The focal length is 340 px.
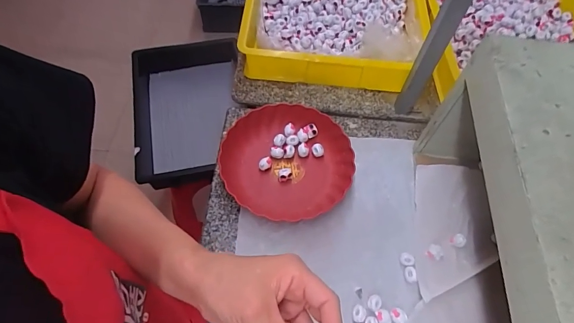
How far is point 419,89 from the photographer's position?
0.682 metres

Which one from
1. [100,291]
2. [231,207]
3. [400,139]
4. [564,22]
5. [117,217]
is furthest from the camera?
[564,22]

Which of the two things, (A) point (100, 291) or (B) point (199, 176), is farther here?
(B) point (199, 176)

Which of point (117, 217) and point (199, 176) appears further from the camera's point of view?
point (199, 176)

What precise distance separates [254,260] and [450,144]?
0.516 metres

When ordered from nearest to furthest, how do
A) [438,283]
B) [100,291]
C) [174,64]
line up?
1. [100,291]
2. [438,283]
3. [174,64]

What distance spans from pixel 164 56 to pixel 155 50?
0.032 m

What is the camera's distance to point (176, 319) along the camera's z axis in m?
0.396

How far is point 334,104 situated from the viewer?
76.4 centimetres

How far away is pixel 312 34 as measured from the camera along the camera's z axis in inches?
32.30

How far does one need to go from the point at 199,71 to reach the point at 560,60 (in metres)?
0.965

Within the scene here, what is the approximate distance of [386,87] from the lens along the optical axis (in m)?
0.772

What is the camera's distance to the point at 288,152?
0.684m

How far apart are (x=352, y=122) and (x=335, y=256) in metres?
0.289

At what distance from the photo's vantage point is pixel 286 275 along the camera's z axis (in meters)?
0.254

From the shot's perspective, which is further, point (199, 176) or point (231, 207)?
point (199, 176)

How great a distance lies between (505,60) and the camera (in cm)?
44.4

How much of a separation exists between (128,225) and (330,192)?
1.265 feet

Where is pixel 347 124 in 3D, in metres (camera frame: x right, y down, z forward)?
(0.131, -0.080, 0.743)

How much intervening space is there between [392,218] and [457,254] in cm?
12.1

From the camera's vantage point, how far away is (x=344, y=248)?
0.649 m

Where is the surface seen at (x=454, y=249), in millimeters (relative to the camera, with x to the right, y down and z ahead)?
(284, 150, 585)

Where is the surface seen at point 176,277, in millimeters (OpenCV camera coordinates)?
(-87, 91, 272)
